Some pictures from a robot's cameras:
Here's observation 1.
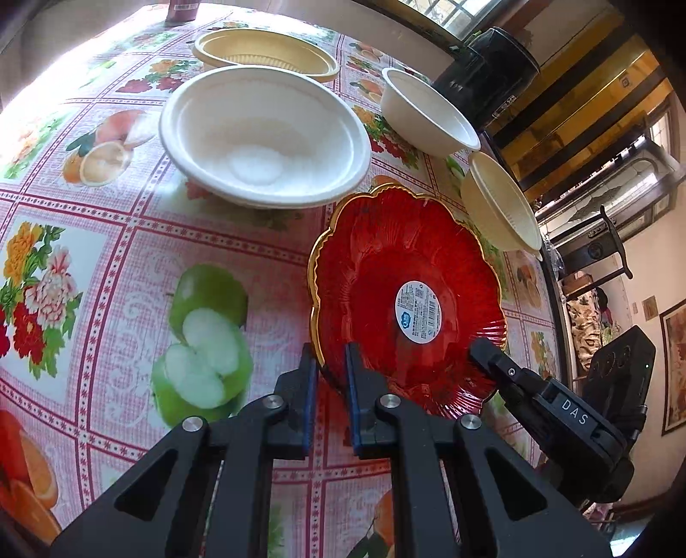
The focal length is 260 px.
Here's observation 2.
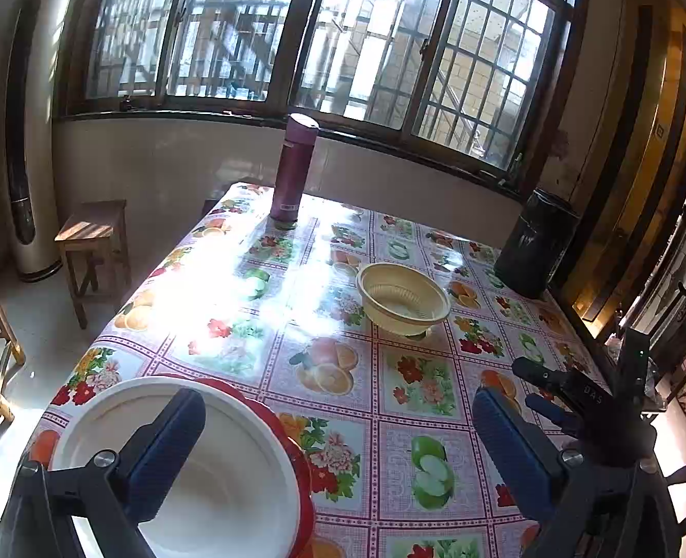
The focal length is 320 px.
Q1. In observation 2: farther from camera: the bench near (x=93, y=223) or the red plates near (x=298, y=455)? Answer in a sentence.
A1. Of the pair the bench near (x=93, y=223) and the red plates near (x=298, y=455), the one farther out is the bench.

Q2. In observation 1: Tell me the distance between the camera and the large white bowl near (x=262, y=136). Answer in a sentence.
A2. The z-distance from the camera to the large white bowl near (x=262, y=136) is 17.4 centimetres.

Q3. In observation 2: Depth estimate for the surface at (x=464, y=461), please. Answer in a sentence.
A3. The camera's distance to the surface at (x=464, y=461) comes out to 28.4 centimetres.

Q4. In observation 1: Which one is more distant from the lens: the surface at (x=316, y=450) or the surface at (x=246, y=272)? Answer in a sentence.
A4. Between the surface at (x=316, y=450) and the surface at (x=246, y=272), the more distant from the lens is the surface at (x=246, y=272).

